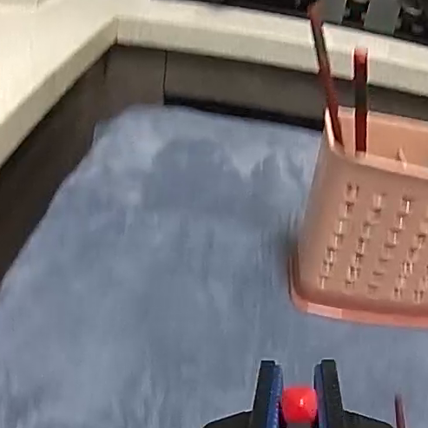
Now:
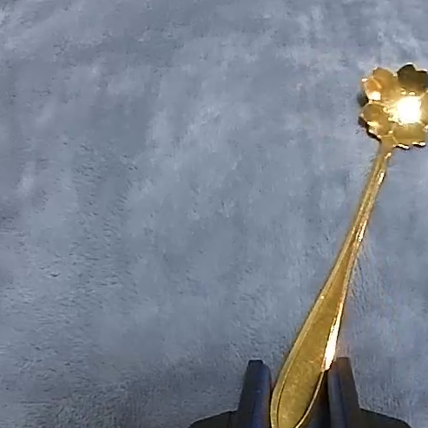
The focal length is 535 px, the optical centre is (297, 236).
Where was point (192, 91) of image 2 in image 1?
out of view
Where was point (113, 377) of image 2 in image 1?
out of view
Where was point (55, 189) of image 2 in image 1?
out of view
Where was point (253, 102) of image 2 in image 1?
out of view
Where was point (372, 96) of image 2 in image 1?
out of view
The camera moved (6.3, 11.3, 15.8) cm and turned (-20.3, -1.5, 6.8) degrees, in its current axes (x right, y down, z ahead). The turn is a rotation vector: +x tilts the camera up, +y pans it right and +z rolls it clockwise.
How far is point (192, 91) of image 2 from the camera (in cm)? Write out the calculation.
In image 1: out of view, so can't triangulate
Depth ≈ 16.7 cm
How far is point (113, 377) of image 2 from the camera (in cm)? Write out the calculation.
In image 1: out of view, so can't triangulate
Depth ≈ 12.1 cm
